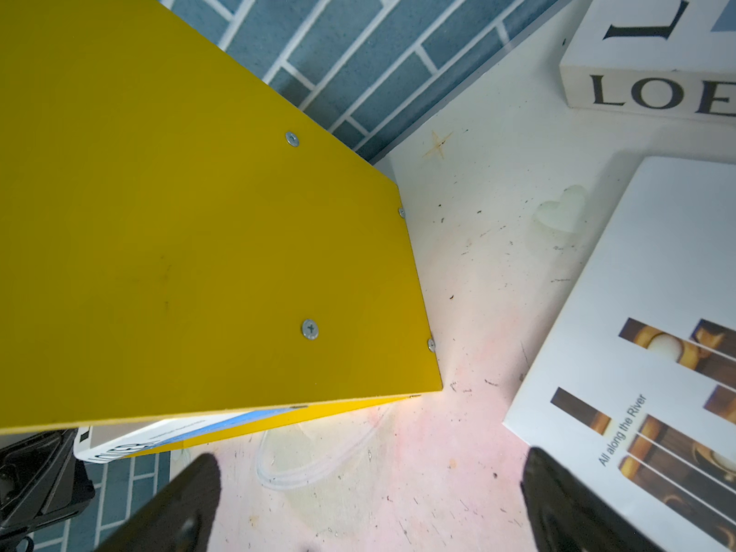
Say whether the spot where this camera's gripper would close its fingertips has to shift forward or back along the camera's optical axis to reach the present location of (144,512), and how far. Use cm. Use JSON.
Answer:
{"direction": "back", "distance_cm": 2.4}

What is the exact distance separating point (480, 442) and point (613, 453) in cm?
8.7

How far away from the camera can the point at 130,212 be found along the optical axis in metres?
0.125

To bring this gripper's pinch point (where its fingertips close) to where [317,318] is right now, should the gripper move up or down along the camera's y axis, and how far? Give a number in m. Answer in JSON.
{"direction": "up", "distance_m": 0.031}

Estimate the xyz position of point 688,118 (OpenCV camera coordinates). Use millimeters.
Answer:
(194, -89, 193)

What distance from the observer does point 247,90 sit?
8.09 inches

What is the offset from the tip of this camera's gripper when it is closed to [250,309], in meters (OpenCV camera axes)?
(-0.055, -0.039, 0.056)

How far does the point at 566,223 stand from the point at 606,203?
0.024m

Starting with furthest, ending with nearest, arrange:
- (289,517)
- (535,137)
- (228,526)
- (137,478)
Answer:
(137,478) > (228,526) > (289,517) > (535,137)

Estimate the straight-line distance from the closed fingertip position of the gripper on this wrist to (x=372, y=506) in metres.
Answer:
0.236

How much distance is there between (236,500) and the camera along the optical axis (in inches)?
16.34

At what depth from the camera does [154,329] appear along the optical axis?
11.5 cm

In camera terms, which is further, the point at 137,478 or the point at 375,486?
the point at 137,478

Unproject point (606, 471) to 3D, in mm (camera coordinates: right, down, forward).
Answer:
(129, 98, 164)

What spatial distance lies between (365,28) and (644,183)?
238mm

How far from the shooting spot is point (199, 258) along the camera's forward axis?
0.454 ft

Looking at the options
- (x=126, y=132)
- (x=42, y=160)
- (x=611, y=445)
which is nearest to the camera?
(x=42, y=160)

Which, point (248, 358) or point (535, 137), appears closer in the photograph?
point (248, 358)

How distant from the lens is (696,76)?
16.7 centimetres

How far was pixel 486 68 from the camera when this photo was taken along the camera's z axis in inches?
11.86

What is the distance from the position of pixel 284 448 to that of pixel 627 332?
0.359m

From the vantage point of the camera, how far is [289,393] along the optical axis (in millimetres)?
146

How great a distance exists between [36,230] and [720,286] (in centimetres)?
28.5

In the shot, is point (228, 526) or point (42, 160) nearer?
point (42, 160)

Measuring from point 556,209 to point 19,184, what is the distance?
0.284m

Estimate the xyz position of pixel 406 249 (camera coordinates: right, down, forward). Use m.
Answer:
(0.037, -0.023, 0.299)

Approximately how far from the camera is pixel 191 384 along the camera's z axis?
0.117 meters
